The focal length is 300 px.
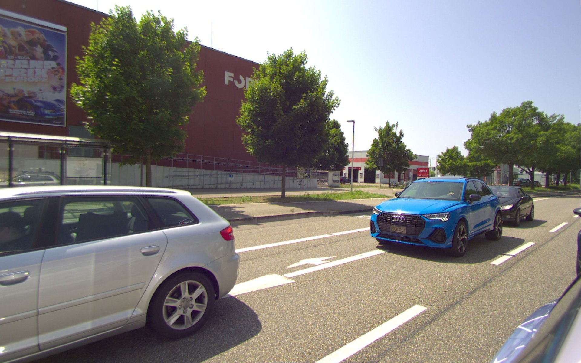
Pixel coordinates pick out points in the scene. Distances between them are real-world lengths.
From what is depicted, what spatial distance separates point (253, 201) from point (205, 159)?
13350mm

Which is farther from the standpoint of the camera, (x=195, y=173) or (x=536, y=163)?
(x=536, y=163)

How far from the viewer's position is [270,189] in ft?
82.7

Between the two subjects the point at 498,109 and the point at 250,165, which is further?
the point at 498,109

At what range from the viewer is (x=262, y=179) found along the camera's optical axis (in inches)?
1135

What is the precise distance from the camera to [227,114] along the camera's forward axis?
2808 centimetres

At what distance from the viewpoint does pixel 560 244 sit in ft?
23.0

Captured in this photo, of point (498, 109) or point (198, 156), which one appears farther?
point (498, 109)

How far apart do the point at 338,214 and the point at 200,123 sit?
58.1ft

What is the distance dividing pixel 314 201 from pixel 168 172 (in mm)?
12337

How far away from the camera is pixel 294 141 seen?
15.5 metres

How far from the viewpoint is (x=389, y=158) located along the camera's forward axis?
134 ft

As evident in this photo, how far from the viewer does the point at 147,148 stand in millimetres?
13083

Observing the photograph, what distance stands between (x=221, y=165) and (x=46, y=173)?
12.9m

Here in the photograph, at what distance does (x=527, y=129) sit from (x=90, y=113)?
44121mm

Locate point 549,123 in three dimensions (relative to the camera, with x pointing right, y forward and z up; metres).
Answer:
(31.28, 35.78, 6.22)

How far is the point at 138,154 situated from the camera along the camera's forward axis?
12490 millimetres

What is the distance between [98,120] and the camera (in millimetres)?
11163

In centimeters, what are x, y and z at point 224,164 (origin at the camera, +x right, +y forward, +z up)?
(-576, 2808, 123)

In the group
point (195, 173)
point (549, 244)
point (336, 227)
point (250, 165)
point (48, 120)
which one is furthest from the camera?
point (250, 165)

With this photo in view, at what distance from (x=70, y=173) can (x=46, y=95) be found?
12.1 metres

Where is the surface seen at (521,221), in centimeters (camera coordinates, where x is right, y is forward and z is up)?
(811, 1036, -144)

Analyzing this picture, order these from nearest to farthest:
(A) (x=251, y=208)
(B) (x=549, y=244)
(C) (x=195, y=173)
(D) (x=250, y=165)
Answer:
(B) (x=549, y=244), (A) (x=251, y=208), (C) (x=195, y=173), (D) (x=250, y=165)
